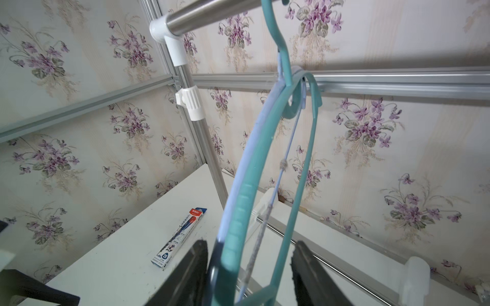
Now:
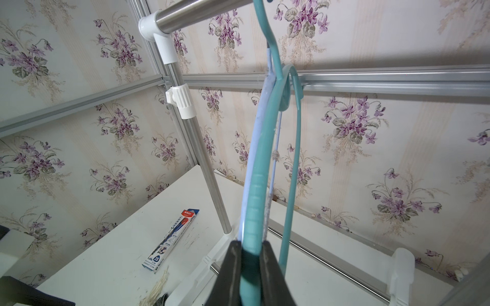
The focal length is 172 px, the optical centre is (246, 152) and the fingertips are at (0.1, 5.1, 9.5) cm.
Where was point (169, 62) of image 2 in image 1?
[179, 64]
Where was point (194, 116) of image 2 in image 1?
[203, 117]
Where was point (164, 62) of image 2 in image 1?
[175, 64]
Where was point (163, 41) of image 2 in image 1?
[173, 44]
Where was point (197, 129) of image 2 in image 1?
[206, 129]
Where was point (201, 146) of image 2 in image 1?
[209, 146]
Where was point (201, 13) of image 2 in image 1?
[212, 16]
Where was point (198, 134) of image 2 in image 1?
[206, 134]
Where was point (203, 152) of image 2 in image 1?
[211, 152]
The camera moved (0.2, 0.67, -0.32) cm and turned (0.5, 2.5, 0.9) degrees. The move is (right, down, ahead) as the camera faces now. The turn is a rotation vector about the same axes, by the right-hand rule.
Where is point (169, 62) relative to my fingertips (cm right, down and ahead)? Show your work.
Match in image 1: (179, 64)
Lens distortion: small
Corrected for the turn = (179, 64) rotated by (-0.5, -2.5, -0.9) degrees = (169, 65)
Shift in y = 65 − 62 = 3 px, too small to triangulate
Estimated depth ≈ 24.8 cm
Right of the camera ≈ -11.2 cm
Down from the camera ≈ -12.2 cm
Offset = (right, down, depth) − fingertips = (-11.2, -12.2, 24.8) − (0.1, 5.1, 9.5) = (-11.3, -17.3, 15.3) cm
Would the fingertips close on that exact spot? no
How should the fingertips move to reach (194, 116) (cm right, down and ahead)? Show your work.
Match in image 1: (203, 117)
Lens distortion: small
Corrected for the turn = (203, 117) rotated by (-0.5, -2.5, -0.9) degrees = (194, 119)
Shift in y = 119 − 116 = 3 px, too small to triangulate
Estimated depth ≈ 29.4 cm
Right of the camera ≈ -8.9 cm
Down from the camera ≈ -5.8 cm
Offset = (right, down, depth) − fingertips = (-8.9, -5.8, 29.4) − (0.1, 5.1, 9.5) = (-9.0, -10.9, 19.9) cm
Would the fingertips close on that exact spot? no
